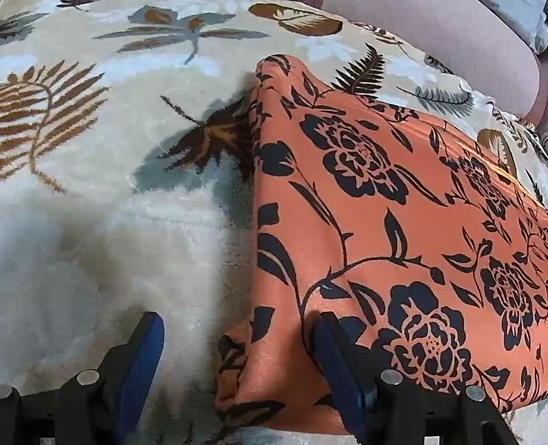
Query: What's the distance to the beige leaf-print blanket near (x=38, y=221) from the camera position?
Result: 12.1 cm
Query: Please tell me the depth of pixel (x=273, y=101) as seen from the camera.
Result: 19.1 cm
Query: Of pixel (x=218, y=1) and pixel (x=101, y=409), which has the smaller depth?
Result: Pixel (x=101, y=409)
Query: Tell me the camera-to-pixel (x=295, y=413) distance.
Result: 9.8 cm
